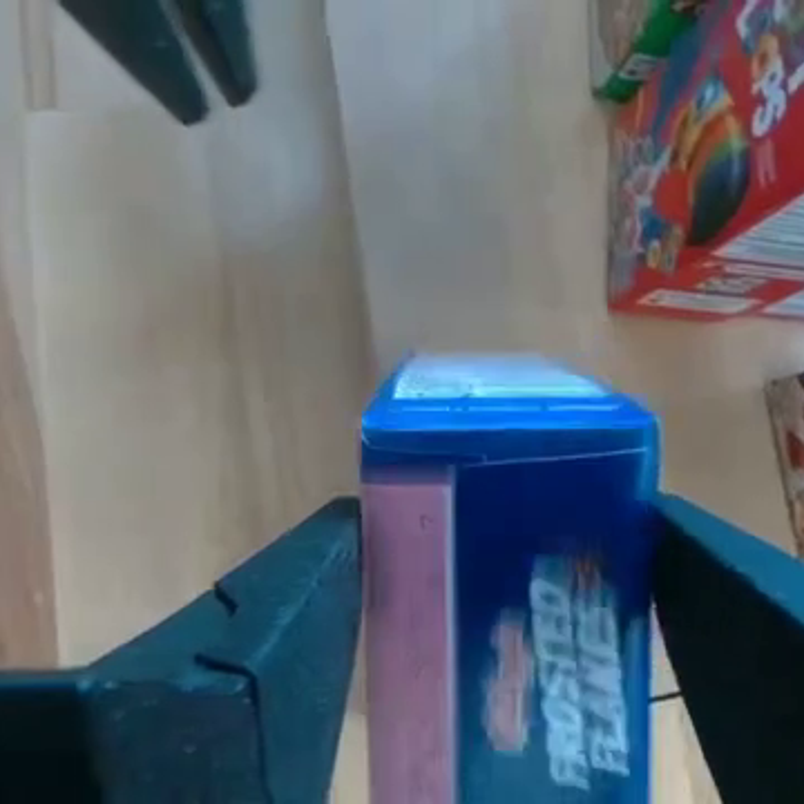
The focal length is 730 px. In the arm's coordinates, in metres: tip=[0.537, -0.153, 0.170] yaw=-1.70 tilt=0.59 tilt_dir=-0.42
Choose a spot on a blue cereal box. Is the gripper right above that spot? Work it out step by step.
Blue cereal box: pixel (514, 584)
Going straight down, the gripper lands at: (517, 524)
Gap right in the image ≈ -0.004 m
Gap up in the image ≈ -0.008 m
Image right, in the arm's axes = (cos(yaw), sin(yaw)) = (cos(-1.70), sin(-1.70)) = (-0.129, -0.992)
Image up, in the arm's axes = (-sin(yaw), cos(yaw)) = (0.992, -0.129)
Move = gap right × image right + gap up × image up = -0.004 × (-0.129, -0.992) + (-0.008) × (0.992, -0.129) = (-0.007, 0.005) m
Target = tip + move = (0.537, -0.153) + (-0.007, 0.005) = (0.530, -0.148) m
Length of the move = √((-0.007)² + 0.005²) = 0.009 m
Lined up (within 0.02 m)? 0.009 < 0.02, so yes
